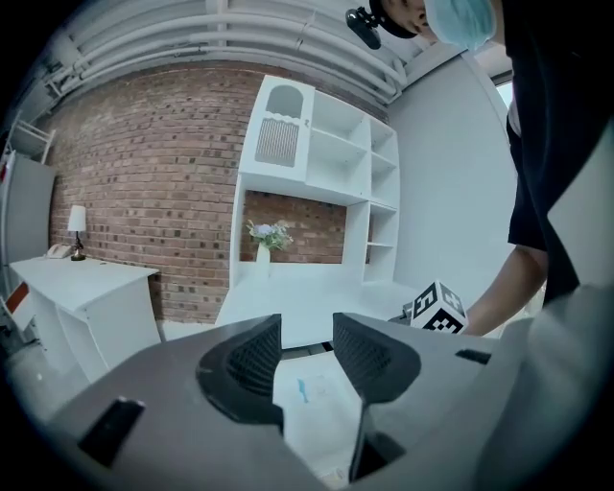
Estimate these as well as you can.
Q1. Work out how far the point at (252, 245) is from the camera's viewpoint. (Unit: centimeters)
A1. approx. 90.1 centimeters

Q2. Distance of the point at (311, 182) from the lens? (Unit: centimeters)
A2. approx. 68.5 centimeters

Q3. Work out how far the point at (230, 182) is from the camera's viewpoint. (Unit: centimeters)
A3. approx. 82.4 centimeters

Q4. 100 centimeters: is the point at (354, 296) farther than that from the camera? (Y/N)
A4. N

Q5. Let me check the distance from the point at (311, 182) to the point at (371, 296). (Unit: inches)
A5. approx. 25.2 inches

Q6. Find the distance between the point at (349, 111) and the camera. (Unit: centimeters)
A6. approx. 77.3 centimeters

